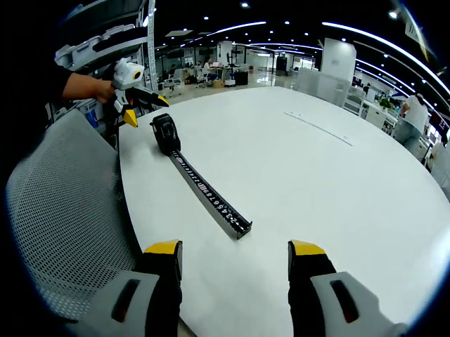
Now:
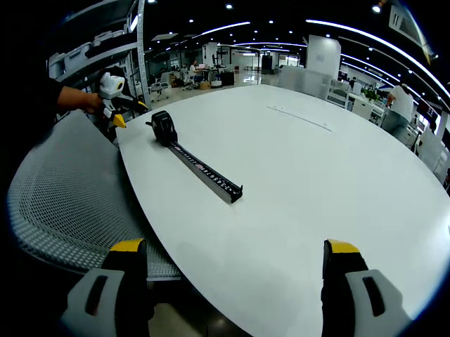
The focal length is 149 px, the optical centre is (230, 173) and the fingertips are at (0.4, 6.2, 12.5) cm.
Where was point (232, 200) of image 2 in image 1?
[238, 236]
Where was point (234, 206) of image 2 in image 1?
[240, 243]
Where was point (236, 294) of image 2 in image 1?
out of view
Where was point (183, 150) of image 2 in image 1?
[186, 163]
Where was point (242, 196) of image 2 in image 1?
[249, 232]
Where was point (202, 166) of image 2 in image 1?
[206, 187]
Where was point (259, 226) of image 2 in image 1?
[266, 270]
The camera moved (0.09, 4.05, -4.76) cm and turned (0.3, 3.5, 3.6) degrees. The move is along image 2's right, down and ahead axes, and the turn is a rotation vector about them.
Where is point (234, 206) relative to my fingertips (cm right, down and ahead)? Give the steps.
Match in image 1: (240, 243)
Lens distortion: too large to triangulate
Depth ≈ 23.0 cm
Right of the camera = (x - centre x) * depth / focal length = (234 - 230) * 23.0 / 149 = 0.6 cm
Down from the camera = (y - centre y) * depth / focal length = (206 - 173) * 23.0 / 149 = 5.1 cm
Offset = (right, down, depth) - fingertips = (0.6, 5.1, 23.0) - (0.4, 6.2, 12.5) = (0.2, -1.1, 10.5) cm
Between the fingers? no
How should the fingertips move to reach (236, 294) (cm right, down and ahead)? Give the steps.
Match in image 1: out of view, so can't triangulate
Depth ≈ 13.1 cm
Right of the camera ≈ 0.7 cm
Down from the camera ≈ 14.1 cm
Offset = (right, down, depth) - fingertips = (0.7, 14.1, 13.1) - (0.4, 6.2, 12.5) = (0.3, 7.9, 0.6) cm
Between the fingers? no
